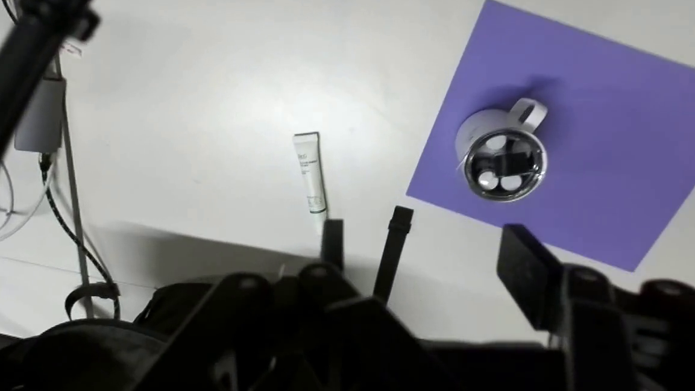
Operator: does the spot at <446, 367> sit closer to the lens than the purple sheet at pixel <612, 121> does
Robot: yes
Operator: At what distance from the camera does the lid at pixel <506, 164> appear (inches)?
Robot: roughly 18.6in
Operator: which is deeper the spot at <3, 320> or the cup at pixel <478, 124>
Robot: the spot at <3, 320>
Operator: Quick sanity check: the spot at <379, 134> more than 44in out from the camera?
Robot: no
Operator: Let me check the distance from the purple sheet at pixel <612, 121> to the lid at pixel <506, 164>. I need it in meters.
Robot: roughly 0.171m
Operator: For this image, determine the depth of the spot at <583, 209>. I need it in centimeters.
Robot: roughly 58.1cm
